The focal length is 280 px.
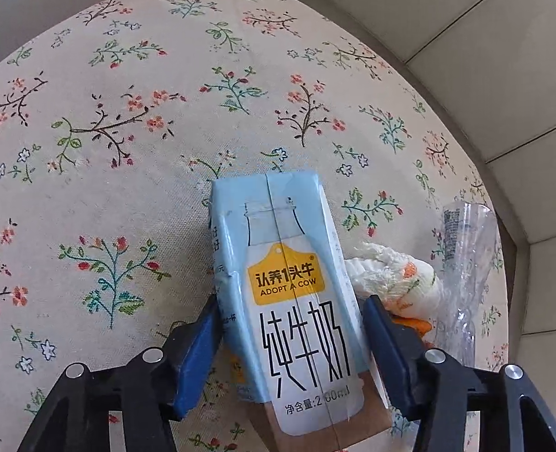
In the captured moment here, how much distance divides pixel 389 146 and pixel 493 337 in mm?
241

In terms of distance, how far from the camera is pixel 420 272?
14.8 centimetres

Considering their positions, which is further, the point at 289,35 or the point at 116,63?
the point at 289,35

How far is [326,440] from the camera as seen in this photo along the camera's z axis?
79mm

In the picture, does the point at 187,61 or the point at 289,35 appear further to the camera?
the point at 289,35

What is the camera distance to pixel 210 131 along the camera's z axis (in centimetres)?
15.3

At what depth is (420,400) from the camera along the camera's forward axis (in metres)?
0.06

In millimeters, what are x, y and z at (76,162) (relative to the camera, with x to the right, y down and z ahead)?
(-109, -34, 121)

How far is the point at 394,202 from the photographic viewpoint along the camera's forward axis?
190 mm

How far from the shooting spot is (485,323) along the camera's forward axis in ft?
0.73

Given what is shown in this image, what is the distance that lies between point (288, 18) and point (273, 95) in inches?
4.52

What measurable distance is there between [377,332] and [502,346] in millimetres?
280

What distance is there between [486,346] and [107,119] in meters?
0.38

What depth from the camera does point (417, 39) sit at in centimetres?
57.8

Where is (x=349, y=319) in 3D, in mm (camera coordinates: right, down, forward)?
(26, 35, 98)

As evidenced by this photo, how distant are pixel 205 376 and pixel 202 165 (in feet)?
0.35

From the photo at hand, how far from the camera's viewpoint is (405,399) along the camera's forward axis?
0.06 metres

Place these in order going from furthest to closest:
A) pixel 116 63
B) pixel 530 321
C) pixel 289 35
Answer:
pixel 530 321
pixel 289 35
pixel 116 63

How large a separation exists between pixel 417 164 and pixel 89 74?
25.9 cm

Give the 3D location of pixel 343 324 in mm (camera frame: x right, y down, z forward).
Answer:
(24, 36, 97)

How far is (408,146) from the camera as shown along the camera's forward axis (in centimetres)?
21.6

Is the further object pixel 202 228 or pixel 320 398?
pixel 202 228

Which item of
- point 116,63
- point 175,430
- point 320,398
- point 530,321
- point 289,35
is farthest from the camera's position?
point 530,321
